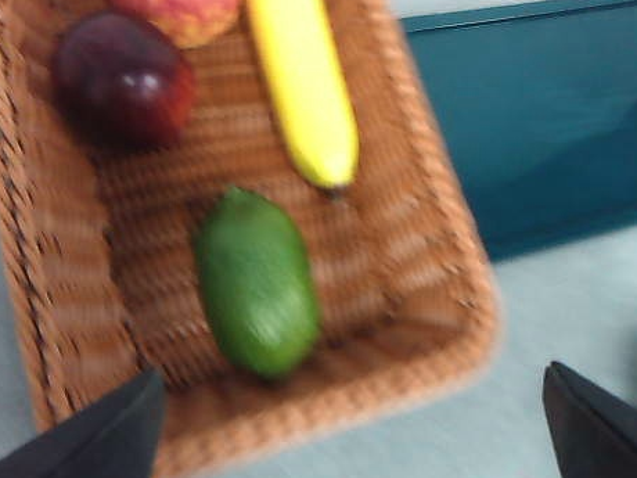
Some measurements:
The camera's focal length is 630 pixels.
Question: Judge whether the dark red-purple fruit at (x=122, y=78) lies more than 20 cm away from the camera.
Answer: yes

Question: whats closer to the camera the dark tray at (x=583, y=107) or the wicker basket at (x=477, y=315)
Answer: wicker basket

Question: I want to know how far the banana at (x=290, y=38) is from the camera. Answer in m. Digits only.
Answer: 0.315

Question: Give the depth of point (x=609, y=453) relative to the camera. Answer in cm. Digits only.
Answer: 9.2

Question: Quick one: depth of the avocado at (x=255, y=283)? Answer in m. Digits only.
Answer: 0.266

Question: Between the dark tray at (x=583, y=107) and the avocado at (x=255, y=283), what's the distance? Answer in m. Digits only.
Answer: 0.259

